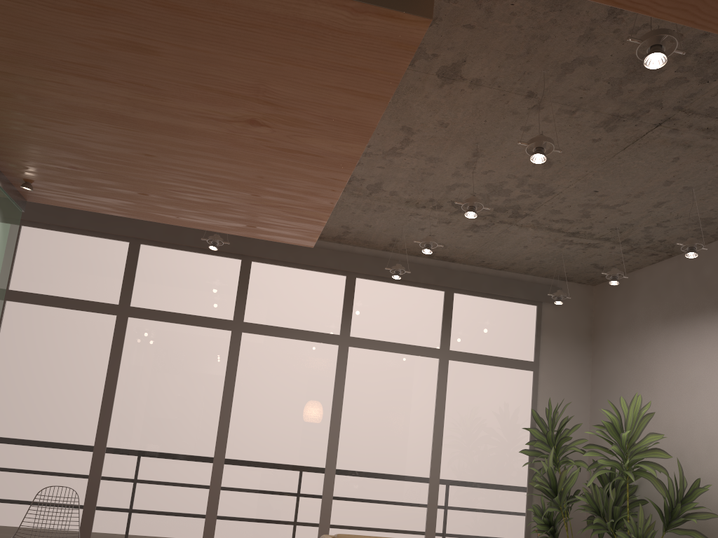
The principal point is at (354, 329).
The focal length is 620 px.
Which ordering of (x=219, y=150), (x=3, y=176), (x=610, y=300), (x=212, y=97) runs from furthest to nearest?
(x=610, y=300) → (x=3, y=176) → (x=219, y=150) → (x=212, y=97)

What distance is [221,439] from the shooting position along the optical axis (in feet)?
18.3

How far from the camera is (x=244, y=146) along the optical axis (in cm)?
245

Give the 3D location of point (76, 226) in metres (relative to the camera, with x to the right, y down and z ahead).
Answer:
(-2.49, -0.92, 5.56)

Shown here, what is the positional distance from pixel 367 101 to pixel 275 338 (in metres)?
3.97

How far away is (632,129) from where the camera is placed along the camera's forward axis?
3486mm

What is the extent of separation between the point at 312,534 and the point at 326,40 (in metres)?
4.74

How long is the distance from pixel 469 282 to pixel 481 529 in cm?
242

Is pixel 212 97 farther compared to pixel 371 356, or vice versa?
pixel 371 356

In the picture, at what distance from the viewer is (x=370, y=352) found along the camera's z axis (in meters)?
6.00

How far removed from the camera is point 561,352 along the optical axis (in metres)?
6.43

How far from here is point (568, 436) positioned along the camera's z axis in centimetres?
569

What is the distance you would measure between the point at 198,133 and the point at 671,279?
15.1ft

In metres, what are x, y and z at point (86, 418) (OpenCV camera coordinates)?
(-2.33, 0.78, 5.38)

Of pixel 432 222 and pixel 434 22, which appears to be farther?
pixel 432 222

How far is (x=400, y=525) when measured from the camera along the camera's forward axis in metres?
5.81

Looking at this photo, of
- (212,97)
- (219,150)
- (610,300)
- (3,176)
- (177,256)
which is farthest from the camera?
(610,300)

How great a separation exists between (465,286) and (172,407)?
10.1 feet

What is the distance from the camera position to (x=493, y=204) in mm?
4746

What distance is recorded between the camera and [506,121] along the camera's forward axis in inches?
139

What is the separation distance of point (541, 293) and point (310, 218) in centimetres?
391

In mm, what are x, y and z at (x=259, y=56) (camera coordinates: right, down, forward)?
(-283, -812, 1842)

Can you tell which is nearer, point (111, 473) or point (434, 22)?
point (434, 22)
